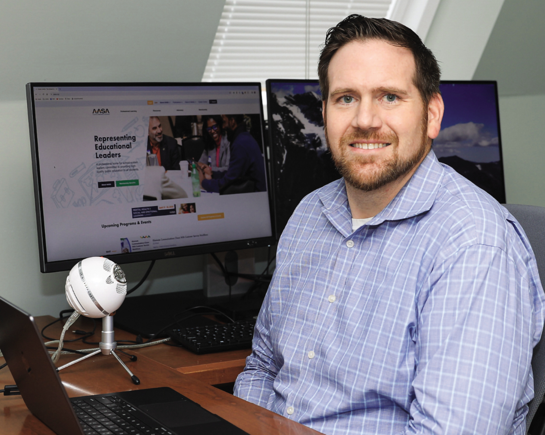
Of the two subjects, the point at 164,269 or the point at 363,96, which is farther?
the point at 164,269

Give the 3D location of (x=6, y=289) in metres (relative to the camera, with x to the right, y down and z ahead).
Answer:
(-0.76, 0.21, 1.66)

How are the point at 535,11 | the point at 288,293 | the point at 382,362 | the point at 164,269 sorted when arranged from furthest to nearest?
the point at 535,11, the point at 164,269, the point at 288,293, the point at 382,362

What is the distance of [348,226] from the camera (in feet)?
4.08

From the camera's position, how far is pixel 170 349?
4.66ft

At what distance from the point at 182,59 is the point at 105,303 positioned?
1.01m

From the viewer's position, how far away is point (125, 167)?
159 centimetres

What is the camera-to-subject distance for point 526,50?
2.55m

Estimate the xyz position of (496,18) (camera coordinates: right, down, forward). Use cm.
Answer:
(95, -85, 248)

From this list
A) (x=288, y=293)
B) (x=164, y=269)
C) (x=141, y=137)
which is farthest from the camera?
(x=164, y=269)

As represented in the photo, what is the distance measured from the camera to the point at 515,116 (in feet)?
8.49

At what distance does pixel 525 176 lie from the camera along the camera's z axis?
2621 millimetres

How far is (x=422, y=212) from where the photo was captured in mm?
1088

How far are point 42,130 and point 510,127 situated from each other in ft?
6.53

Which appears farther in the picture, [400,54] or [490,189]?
[490,189]

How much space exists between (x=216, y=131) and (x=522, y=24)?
1.57 metres

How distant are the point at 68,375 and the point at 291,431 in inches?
19.9

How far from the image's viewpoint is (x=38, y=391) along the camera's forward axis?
876 millimetres

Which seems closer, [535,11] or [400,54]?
[400,54]

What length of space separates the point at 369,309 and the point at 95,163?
2.81 feet

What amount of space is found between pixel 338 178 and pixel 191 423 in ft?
3.78

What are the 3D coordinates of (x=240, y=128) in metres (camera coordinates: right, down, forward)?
(-0.10, -0.27, 1.77)

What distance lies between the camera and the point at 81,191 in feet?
4.99
